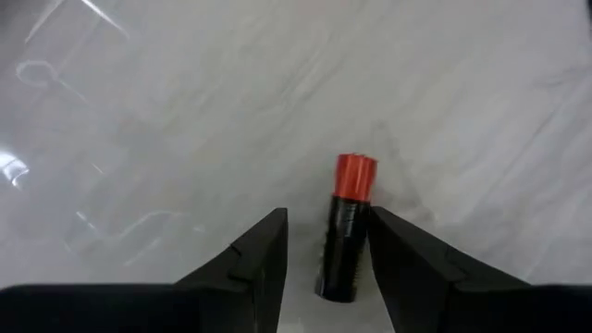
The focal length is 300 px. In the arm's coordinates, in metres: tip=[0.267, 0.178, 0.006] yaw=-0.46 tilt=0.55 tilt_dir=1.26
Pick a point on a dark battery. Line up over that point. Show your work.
Dark battery: at (347, 230)
Spot straight below the gripper: (325, 221)
Error right in the picture ≈ 0.007 m
Error up in the picture ≈ -0.003 m
Picture right, in the arm's axes = (cos(yaw), sin(yaw)) = (cos(-0.46), sin(-0.46)) = (0.896, -0.444)
Picture up, in the arm's axes = (-sin(yaw), cos(yaw)) = (0.444, 0.896)
Move = error right × picture right + error up × picture up = 0.007 × (0.896, -0.444) + (-0.003) × (0.444, 0.896) = (0.005, -0.006) m
Target = tip + move = (0.267, 0.178) + (0.005, -0.006) = (0.272, 0.172) m
Length of the move = √(0.005² + (-0.006)²) = 0.008 m
Lined up already (within 0.02 m)? 0.008 < 0.02, so yes
